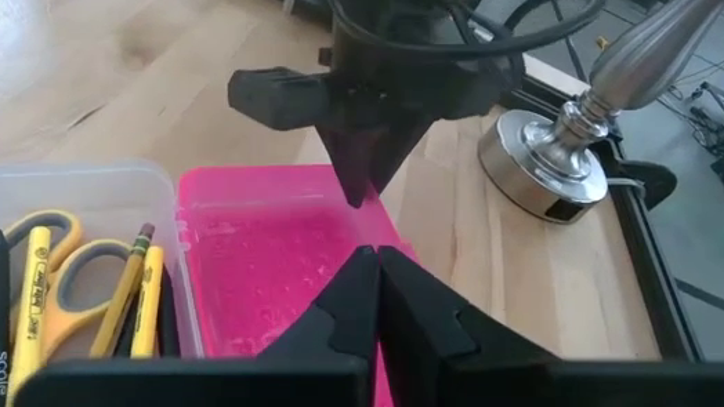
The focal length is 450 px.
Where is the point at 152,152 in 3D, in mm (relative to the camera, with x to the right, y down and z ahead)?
(-145, -35, 302)

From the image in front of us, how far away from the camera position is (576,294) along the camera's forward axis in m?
0.385

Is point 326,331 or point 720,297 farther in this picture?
point 720,297

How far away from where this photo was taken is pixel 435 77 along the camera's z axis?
24.0 cm

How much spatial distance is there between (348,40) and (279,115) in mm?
64

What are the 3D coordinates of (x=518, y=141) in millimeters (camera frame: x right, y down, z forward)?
(151, -60, 445)

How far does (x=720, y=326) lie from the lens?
214.7 cm

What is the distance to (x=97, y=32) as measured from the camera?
357 millimetres

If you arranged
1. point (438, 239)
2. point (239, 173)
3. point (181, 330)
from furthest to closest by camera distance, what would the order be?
point (438, 239) > point (239, 173) > point (181, 330)

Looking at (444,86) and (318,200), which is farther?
(318,200)

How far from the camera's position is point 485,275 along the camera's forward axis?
357 millimetres

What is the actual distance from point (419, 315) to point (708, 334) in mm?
2573

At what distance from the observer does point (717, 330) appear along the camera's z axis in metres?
2.119

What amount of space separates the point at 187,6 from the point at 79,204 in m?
0.273

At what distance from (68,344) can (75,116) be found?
16.8cm

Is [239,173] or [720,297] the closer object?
[239,173]

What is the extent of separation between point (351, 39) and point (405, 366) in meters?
0.205

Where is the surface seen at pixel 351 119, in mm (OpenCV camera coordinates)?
(-6, -47, 252)

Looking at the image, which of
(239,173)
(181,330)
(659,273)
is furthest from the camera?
(659,273)

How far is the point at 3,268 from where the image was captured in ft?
0.658

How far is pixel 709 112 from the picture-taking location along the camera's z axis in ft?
12.097

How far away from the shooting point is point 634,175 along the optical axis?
52.3cm

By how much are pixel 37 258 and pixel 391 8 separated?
0.220 meters
